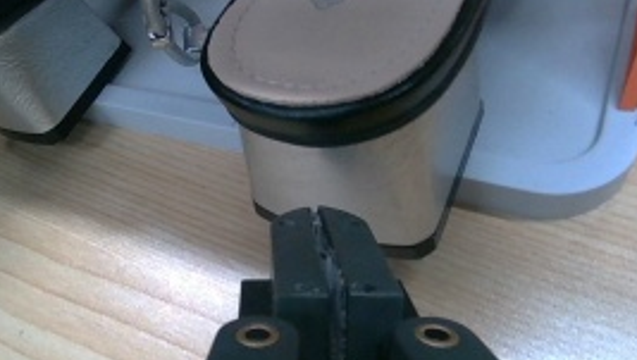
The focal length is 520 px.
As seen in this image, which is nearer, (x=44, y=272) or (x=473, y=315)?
(x=473, y=315)

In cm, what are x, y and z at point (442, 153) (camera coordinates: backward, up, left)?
(-11.8, 0.6, -2.7)

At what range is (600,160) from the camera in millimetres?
135

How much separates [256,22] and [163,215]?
0.255 ft

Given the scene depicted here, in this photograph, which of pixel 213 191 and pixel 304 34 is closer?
pixel 304 34

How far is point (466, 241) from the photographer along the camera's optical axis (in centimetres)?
14.2

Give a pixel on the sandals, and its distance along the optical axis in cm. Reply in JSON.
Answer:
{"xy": [351, 44], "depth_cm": 10.4}

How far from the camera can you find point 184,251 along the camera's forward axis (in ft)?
0.514

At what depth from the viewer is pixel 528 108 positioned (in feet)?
0.491

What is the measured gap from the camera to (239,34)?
0.371 ft

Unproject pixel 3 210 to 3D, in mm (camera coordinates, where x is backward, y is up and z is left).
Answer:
(-180, -11, 116)

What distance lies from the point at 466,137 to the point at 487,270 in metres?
0.035

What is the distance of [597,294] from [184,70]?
0.146 m

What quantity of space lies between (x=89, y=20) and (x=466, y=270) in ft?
0.481

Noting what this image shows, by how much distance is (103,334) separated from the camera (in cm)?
14.6

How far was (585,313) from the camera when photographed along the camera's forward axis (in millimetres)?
127

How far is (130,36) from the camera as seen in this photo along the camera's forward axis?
0.669 ft

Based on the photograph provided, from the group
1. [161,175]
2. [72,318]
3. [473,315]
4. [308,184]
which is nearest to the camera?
[308,184]
